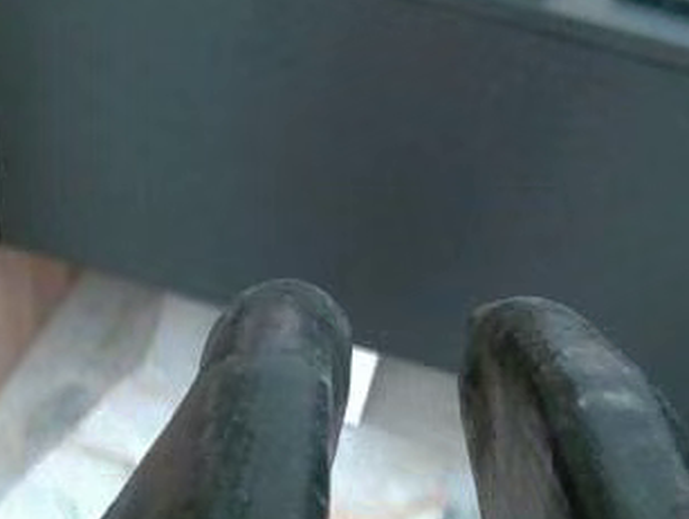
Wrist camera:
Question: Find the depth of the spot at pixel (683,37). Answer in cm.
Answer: 58.7 cm

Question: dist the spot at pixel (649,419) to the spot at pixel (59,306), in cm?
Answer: 105.3 cm

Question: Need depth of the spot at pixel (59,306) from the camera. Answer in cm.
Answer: 105.7 cm

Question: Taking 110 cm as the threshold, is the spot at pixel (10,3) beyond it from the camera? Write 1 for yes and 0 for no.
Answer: 0

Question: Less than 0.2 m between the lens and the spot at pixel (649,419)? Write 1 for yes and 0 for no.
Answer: 1

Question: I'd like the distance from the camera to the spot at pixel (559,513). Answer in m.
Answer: 0.066 m

